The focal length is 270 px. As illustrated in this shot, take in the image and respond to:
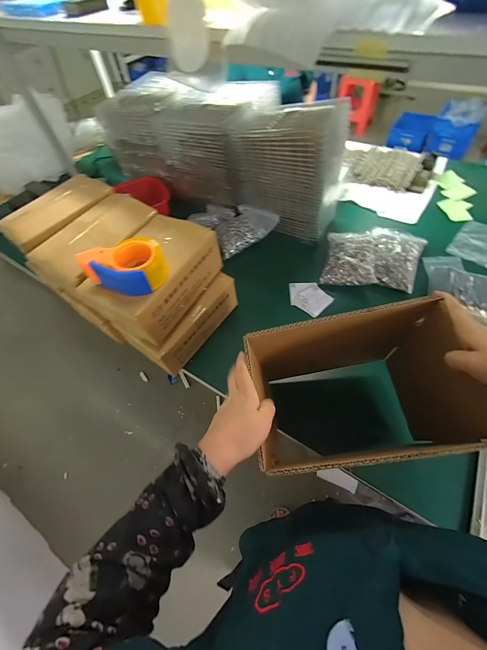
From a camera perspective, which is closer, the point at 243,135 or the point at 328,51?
the point at 328,51

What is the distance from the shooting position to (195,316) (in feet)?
2.03

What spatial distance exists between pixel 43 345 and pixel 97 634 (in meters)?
2.10

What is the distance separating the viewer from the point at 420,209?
3.125 feet

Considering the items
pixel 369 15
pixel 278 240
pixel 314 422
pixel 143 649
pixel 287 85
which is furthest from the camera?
pixel 287 85

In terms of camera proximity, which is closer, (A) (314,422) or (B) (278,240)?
(A) (314,422)

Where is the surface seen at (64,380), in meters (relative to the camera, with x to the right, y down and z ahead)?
(-1.253, 0.386, 1.867)

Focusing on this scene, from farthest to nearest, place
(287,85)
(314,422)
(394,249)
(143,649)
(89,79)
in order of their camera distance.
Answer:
(287,85)
(89,79)
(394,249)
(314,422)
(143,649)

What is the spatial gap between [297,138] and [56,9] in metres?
0.80

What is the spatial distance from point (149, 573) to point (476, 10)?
86.4cm

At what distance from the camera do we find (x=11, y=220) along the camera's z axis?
2.274 feet

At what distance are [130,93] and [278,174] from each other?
2.660 feet

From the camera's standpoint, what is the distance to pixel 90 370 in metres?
1.94

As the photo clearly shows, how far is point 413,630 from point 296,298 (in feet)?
2.16

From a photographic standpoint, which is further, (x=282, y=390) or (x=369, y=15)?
(x=282, y=390)

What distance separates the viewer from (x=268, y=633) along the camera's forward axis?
0.19 meters

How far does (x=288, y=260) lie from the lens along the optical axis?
101.5 cm

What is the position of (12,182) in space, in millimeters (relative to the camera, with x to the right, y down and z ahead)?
(-1046, -644, 1210)

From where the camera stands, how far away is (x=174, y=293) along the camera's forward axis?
549 millimetres

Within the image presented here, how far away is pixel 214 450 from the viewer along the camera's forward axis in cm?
27.4

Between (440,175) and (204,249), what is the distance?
109.6cm

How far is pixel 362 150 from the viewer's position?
1.20 metres

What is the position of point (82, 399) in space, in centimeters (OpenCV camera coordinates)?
(-111.3, 51.6, 184.5)
